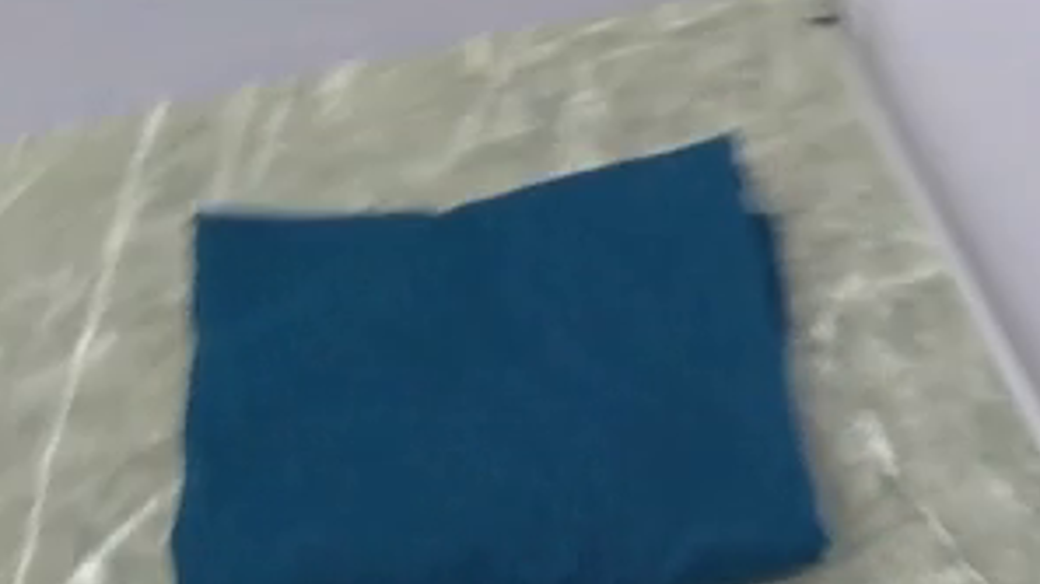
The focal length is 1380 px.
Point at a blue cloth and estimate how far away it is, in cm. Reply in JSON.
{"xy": [505, 407], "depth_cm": 51.8}
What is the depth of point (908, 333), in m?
0.570
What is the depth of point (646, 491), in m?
0.502
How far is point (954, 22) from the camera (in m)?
0.594
